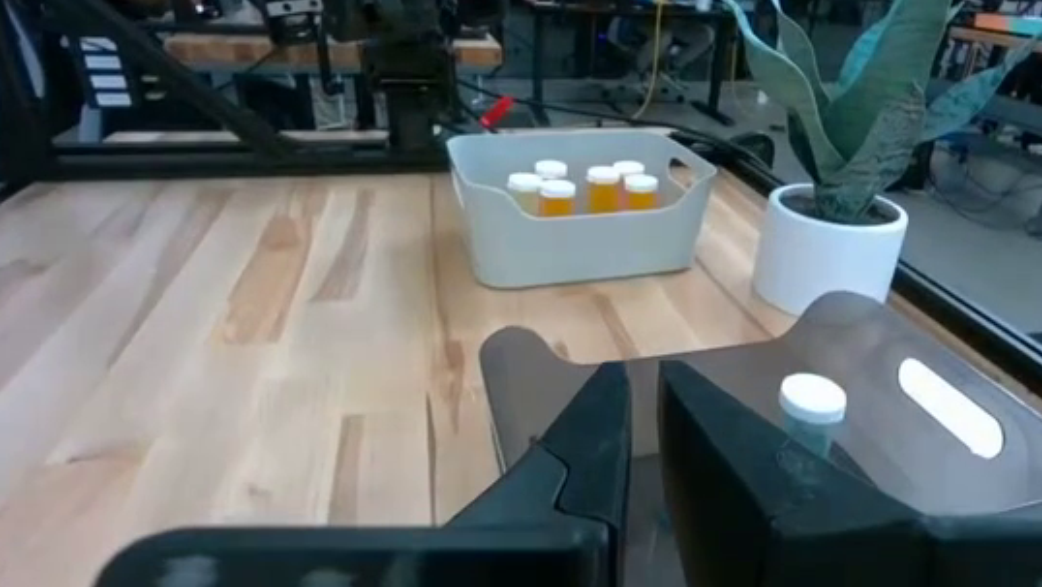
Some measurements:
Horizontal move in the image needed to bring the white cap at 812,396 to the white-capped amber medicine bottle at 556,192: left.
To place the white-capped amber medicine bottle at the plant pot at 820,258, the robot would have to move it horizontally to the right in the image.
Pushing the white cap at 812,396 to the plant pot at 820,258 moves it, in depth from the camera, farther
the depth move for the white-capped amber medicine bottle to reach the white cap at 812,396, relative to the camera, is closer
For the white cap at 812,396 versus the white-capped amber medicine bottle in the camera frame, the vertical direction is down.
